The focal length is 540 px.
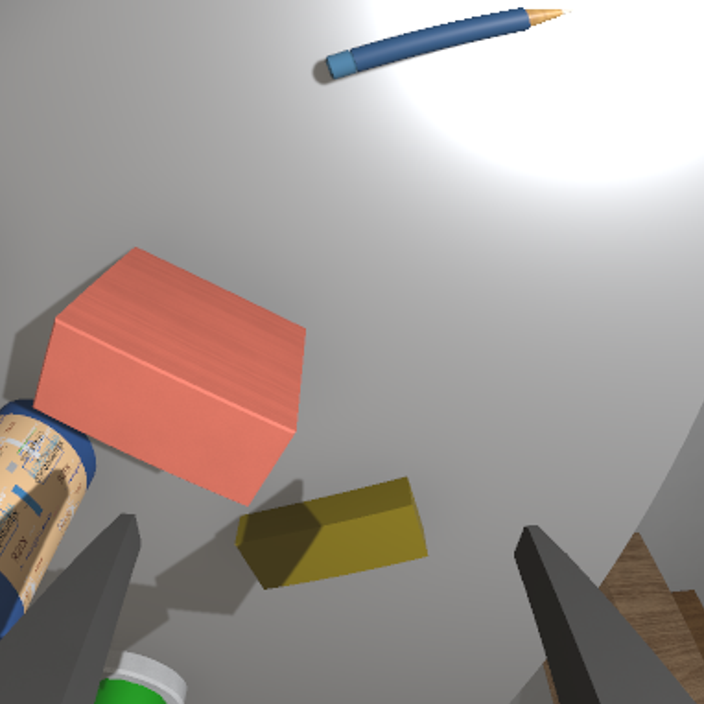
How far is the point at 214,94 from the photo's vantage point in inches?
7.23

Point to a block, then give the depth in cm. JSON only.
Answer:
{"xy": [332, 535], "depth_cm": 25.7}

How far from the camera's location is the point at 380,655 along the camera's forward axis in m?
0.348

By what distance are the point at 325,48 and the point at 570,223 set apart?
0.122 m

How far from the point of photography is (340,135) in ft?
0.635

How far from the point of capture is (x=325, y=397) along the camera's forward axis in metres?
0.246

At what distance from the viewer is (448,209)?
20.8 centimetres

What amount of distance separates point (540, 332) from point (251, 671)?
0.326 metres

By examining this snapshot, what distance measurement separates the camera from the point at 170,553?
0.961 ft

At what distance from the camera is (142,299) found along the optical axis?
177mm

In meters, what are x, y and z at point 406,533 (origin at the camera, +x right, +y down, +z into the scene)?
(0.028, 0.091, 0.258)

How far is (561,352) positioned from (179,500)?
0.689 ft

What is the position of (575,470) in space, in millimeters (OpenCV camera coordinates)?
(124, 64, 273)

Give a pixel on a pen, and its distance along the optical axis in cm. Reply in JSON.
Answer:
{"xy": [437, 39], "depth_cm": 17.0}

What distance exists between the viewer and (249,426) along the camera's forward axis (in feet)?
0.522

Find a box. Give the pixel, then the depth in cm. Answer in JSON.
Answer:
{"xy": [176, 375], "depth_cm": 15.2}

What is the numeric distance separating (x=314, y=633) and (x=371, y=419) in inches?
7.17
